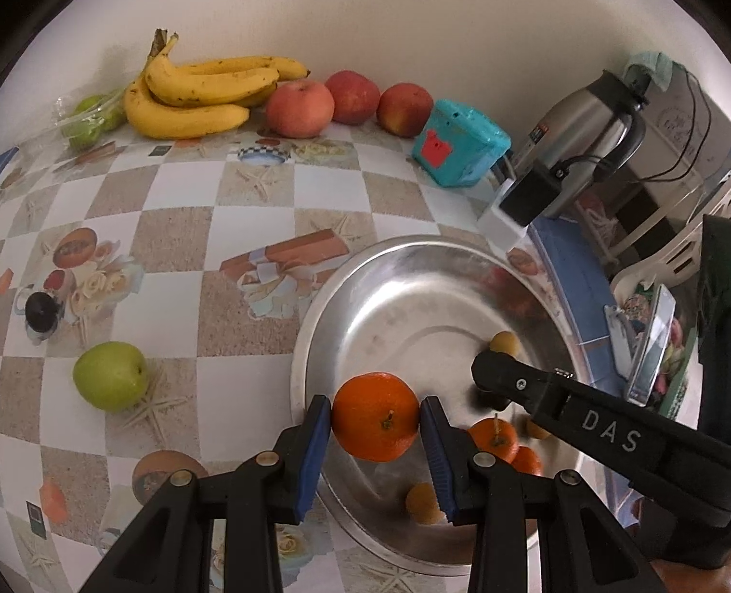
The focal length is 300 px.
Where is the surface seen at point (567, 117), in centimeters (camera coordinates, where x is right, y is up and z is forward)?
(28.4, 26.8, 29.3)

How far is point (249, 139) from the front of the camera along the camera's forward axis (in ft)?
0.861

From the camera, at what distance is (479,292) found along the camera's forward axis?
0.237m

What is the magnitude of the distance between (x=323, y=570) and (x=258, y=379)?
12.1cm

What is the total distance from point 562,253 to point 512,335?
24.0cm

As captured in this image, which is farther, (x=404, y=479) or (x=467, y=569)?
(x=404, y=479)

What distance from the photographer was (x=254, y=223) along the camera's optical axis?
0.695ft

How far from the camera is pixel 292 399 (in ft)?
0.427

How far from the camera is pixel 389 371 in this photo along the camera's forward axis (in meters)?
0.188

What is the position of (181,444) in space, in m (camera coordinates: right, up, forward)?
(-0.104, -0.079, 0.126)

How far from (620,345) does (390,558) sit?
418mm

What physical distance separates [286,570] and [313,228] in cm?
23.5

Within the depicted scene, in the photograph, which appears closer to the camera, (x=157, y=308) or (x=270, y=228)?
(x=157, y=308)

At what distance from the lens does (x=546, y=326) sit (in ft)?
0.736

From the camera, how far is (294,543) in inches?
4.58

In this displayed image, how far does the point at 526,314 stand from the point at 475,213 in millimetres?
140

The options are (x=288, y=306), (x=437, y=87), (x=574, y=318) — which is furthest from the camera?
(x=437, y=87)

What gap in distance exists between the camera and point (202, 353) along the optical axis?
156 millimetres

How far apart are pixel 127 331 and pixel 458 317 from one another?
0.791 feet

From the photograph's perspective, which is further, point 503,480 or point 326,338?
point 326,338

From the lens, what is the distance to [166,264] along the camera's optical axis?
174 mm

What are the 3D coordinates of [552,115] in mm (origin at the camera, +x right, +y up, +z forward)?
(268, 276, 311)

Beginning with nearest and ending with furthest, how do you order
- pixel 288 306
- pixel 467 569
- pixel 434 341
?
pixel 467 569, pixel 288 306, pixel 434 341
